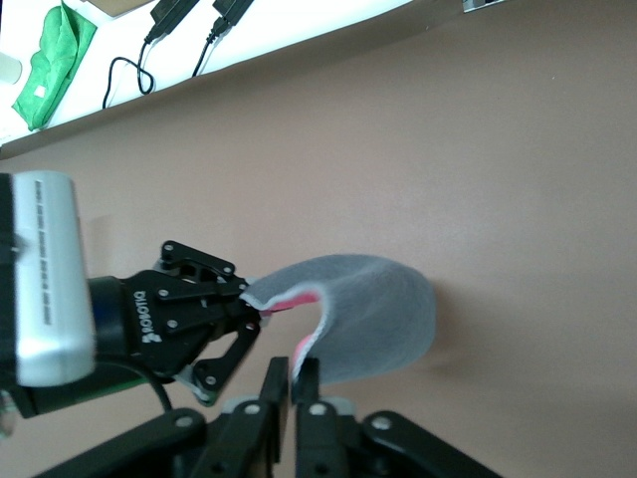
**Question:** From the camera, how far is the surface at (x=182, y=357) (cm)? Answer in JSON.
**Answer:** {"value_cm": 25.6}

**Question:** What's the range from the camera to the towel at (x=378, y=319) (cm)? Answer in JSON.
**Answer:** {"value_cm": 18.9}

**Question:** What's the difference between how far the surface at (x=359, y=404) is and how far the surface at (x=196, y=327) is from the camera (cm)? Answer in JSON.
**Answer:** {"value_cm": 25.5}

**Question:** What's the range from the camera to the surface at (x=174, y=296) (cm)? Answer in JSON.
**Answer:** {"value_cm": 27.1}

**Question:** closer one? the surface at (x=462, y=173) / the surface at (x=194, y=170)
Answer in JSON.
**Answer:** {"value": "surface at (x=462, y=173)"}

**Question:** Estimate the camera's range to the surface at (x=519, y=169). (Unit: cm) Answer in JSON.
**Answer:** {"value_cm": 47.2}

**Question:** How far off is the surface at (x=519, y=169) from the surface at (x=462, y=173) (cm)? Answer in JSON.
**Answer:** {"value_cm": 6.6}

